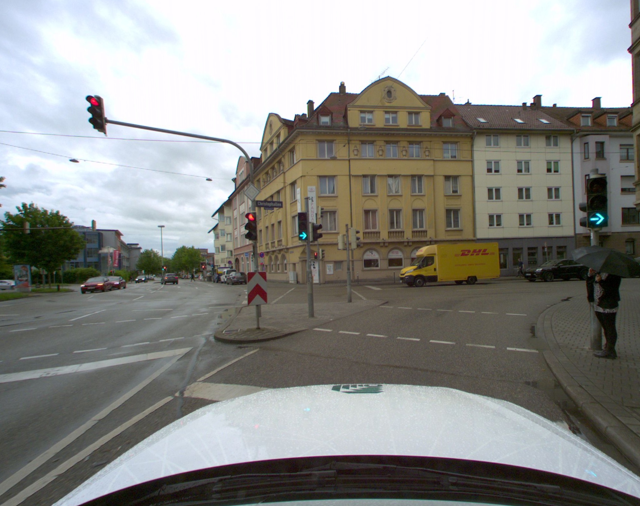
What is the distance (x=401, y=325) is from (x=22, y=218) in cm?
4961

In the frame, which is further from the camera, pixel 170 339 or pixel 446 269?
pixel 446 269

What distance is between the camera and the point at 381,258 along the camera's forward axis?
2845 cm

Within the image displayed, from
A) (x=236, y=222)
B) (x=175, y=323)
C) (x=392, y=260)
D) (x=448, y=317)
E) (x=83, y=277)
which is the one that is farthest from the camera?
(x=83, y=277)

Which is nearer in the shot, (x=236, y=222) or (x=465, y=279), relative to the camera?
(x=465, y=279)

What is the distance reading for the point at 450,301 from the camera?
12.0 metres

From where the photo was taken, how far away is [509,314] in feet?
27.7

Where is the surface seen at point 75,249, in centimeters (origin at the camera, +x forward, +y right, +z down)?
(4279, -3034, -33)

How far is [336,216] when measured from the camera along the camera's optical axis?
1130 inches

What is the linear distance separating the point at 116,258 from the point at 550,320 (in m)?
88.4

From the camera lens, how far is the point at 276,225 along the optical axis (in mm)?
34506

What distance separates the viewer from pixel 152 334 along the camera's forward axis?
8.03 metres

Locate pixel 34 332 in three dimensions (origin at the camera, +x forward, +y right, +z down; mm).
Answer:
(8883, -7347, 2073)

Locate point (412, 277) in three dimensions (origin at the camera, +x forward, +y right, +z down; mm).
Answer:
(20178, 6296, 1606)

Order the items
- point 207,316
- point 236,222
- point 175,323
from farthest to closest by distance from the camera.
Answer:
point 236,222, point 207,316, point 175,323

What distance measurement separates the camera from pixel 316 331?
7267mm

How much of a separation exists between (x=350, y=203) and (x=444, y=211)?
29.6ft

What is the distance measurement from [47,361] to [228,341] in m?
2.91

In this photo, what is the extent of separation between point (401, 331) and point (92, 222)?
97.1ft

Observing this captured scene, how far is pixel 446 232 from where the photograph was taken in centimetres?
2859

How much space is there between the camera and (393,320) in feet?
27.4

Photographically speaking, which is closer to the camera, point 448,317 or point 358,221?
point 448,317

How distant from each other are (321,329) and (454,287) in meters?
13.3
